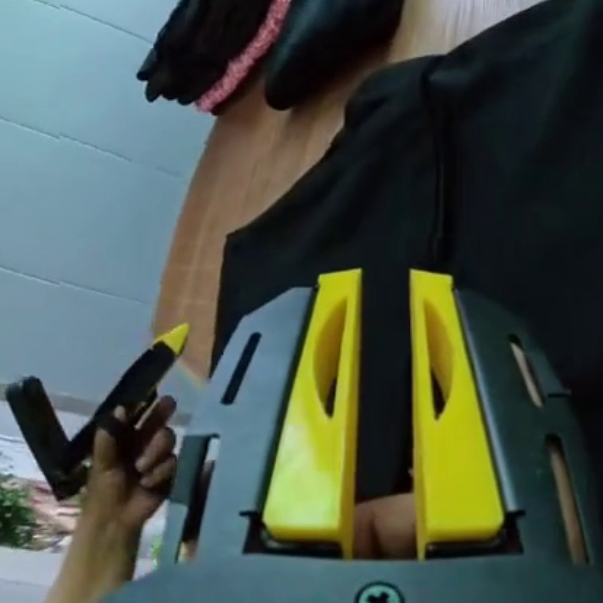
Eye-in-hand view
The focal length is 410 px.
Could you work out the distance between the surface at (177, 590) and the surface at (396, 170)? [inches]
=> 11.6 in
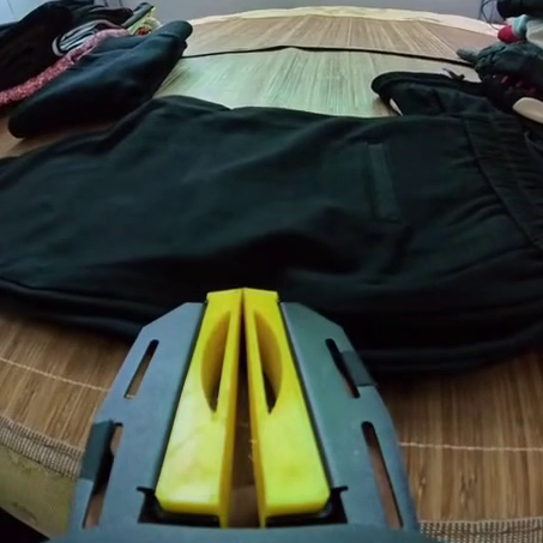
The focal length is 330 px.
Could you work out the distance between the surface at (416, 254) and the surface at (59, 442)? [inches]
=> 9.0 in
